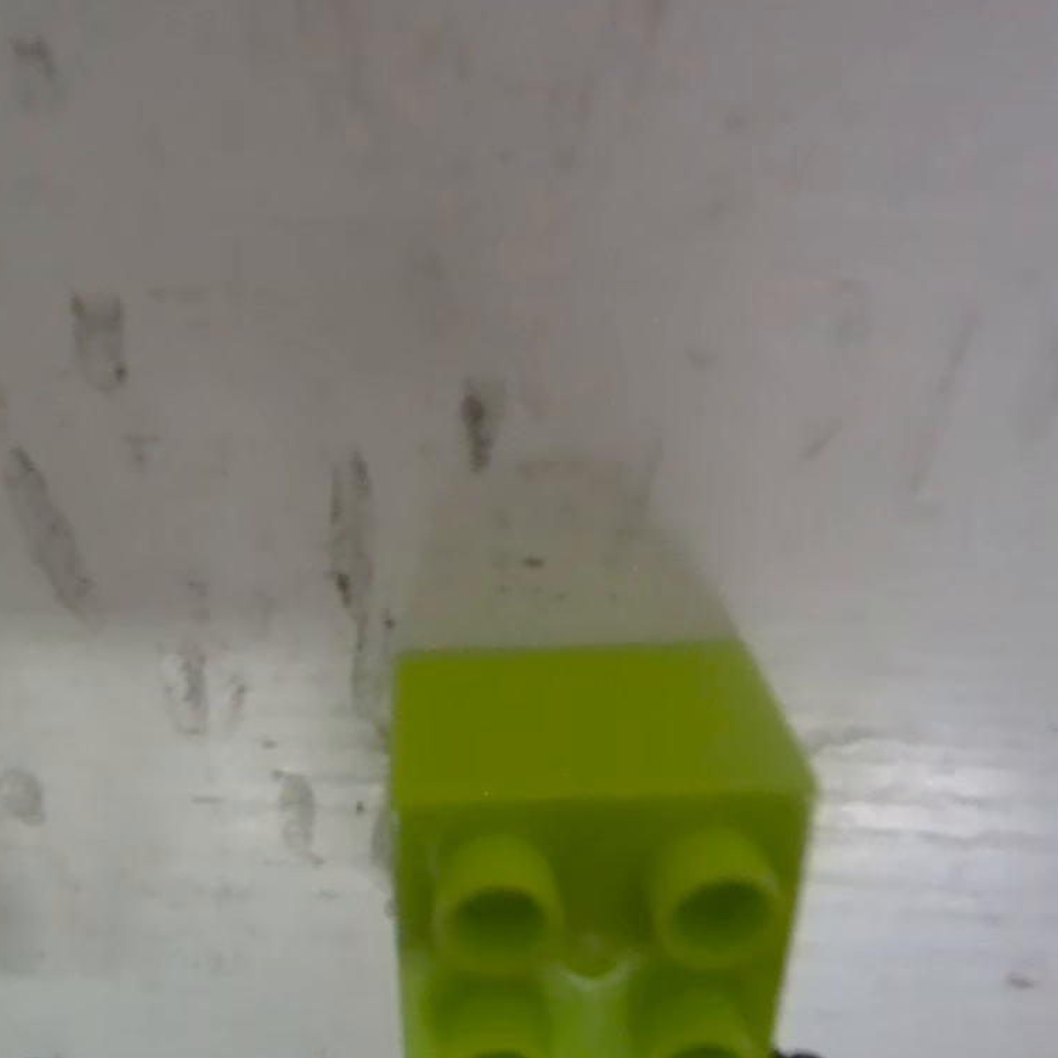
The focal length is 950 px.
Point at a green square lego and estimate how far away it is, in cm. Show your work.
Location: (600, 782)
Endpoints: (395, 889), (801, 873)
Apparent size = √((801 - 395)² + (889 - 873)²) = 406 px
Physical size ≈ 3.1 cm
Distance from the camera = focal length × physical size / apparent size = 950 × 3.1 / 406 = 7.3 cm
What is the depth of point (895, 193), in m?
0.069
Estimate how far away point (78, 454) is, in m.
0.078
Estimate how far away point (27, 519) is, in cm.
8.1
